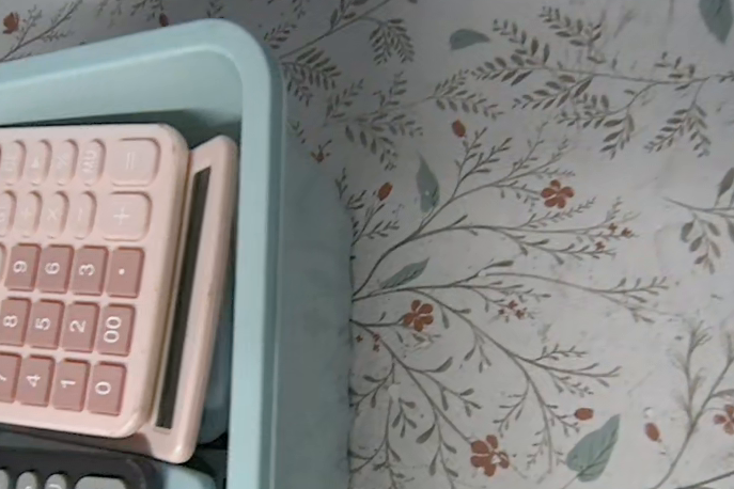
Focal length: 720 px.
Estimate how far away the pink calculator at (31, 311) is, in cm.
28.5
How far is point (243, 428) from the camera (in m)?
0.239
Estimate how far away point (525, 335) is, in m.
0.361
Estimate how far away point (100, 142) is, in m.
0.301
